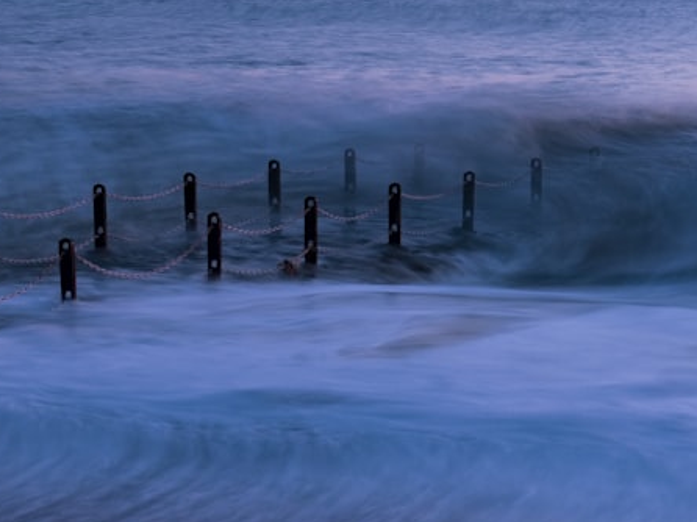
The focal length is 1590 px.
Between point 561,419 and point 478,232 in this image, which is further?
point 478,232

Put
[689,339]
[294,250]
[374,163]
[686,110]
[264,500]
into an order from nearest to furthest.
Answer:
[264,500]
[689,339]
[294,250]
[374,163]
[686,110]

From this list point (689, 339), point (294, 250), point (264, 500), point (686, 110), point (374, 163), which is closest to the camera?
point (264, 500)

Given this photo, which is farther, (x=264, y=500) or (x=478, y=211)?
(x=478, y=211)

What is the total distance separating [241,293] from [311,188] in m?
8.23

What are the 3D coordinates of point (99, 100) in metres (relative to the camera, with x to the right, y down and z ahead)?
(-5.66, -3.63, 36.42)

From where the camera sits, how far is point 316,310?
658 inches

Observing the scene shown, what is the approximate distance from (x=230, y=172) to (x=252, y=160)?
3.60 ft

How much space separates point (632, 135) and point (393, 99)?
24.8 feet

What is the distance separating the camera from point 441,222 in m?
23.3

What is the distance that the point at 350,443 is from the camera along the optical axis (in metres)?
11.3

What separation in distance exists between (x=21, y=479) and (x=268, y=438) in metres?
1.80

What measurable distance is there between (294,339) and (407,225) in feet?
26.7

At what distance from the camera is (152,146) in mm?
30367

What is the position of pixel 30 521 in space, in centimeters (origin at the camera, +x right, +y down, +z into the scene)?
(-194, 159, 967)

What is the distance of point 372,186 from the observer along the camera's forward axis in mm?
26717

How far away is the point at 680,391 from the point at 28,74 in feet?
105

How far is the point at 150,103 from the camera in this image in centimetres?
3588

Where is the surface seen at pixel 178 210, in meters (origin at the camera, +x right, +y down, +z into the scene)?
(-2.52, -0.75, 23.72)

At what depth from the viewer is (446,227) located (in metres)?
22.9

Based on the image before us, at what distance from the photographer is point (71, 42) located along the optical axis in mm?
52283

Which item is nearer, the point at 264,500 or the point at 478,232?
the point at 264,500

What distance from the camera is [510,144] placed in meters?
30.7
